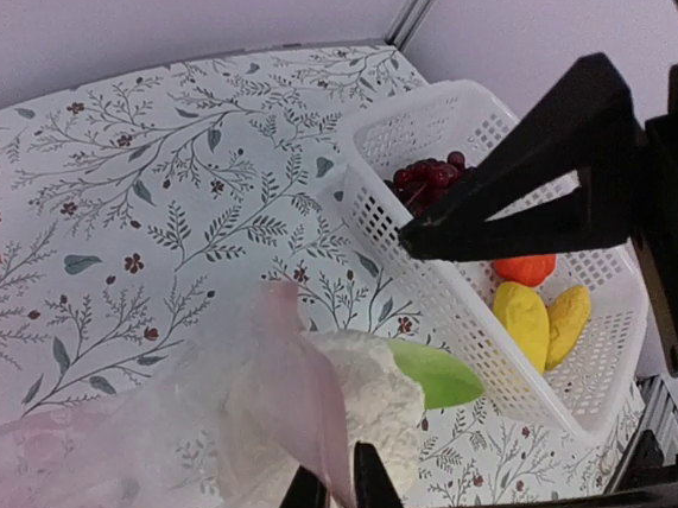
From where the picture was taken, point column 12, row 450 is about nineteen centimetres away.
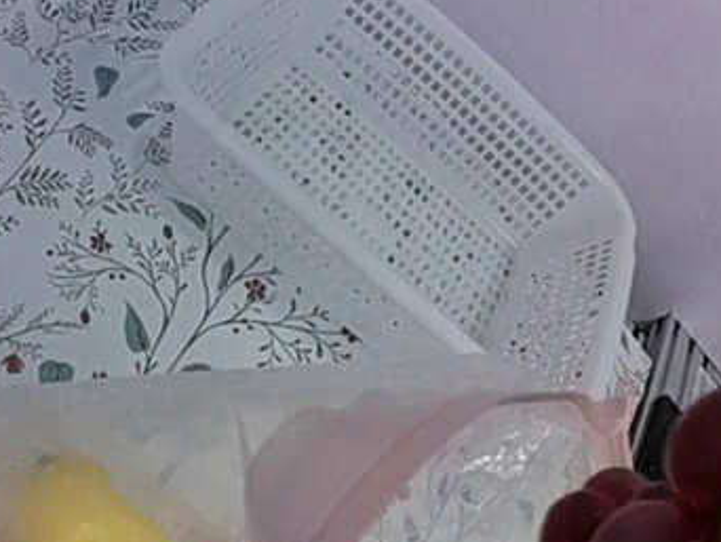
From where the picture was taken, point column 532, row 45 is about sixty-six centimetres away.
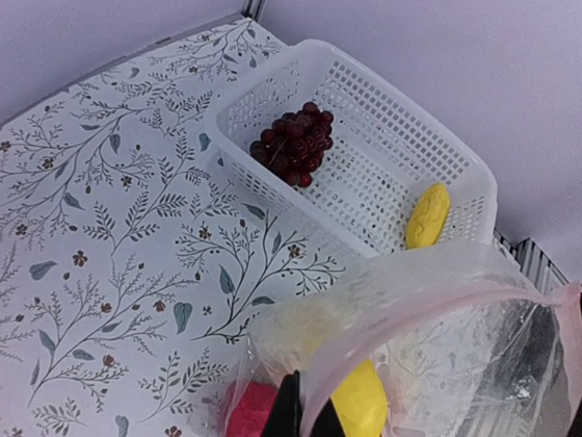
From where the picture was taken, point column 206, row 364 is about thirty-three centimetres away.
